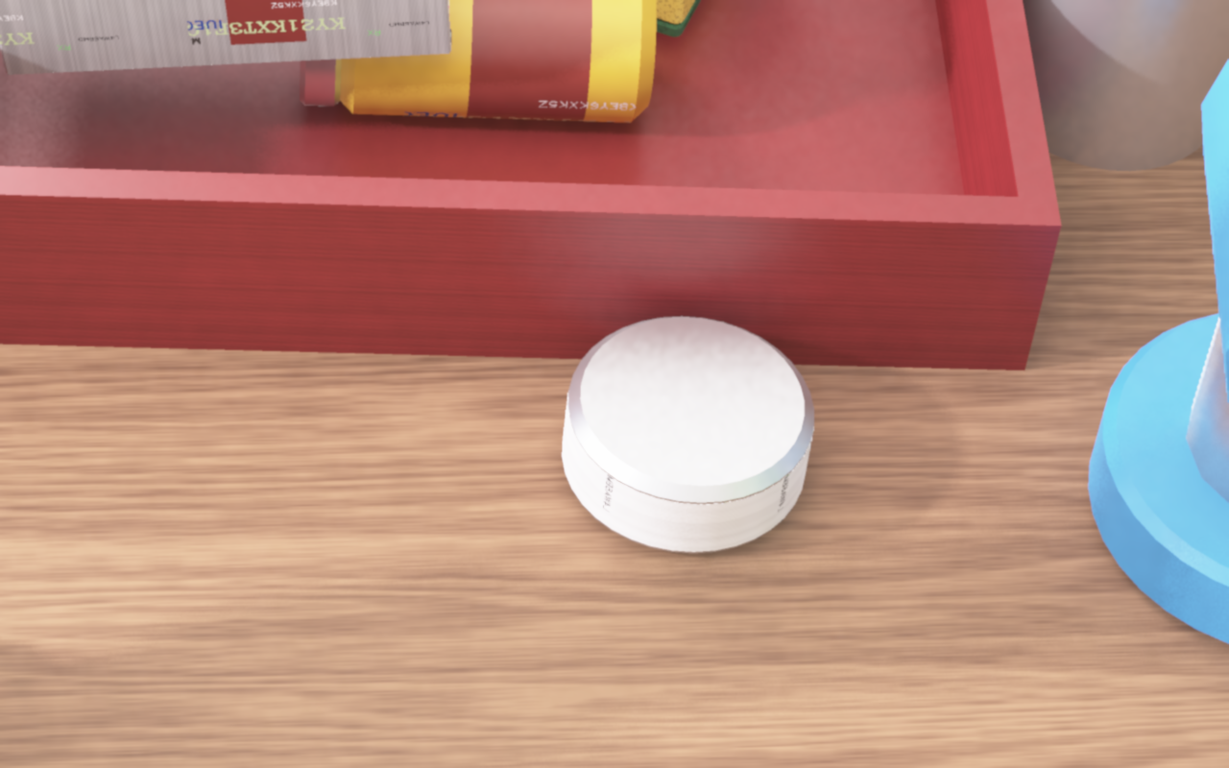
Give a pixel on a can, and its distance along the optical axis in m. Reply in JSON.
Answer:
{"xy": [687, 434], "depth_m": 1.202}

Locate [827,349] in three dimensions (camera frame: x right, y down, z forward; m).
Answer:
(0.076, -0.012, 1.270)

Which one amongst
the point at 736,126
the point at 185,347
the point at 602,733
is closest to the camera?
the point at 602,733

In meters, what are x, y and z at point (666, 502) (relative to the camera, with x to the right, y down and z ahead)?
(0.018, 0.040, 1.189)

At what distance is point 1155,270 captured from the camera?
4.338 feet

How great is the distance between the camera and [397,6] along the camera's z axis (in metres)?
1.251

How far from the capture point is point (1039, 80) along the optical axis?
4.404 ft

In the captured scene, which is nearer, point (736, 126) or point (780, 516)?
point (780, 516)

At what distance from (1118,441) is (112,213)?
35.2 centimetres

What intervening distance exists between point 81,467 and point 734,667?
0.771ft

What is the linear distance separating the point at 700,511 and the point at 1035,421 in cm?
14.6

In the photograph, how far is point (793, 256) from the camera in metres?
1.233

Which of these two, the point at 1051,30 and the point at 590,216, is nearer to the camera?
the point at 590,216

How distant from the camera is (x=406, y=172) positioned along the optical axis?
1320mm

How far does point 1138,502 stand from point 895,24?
0.276 metres

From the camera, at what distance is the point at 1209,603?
1192mm

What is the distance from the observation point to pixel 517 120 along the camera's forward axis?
4.406 ft

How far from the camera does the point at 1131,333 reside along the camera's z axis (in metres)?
1.299
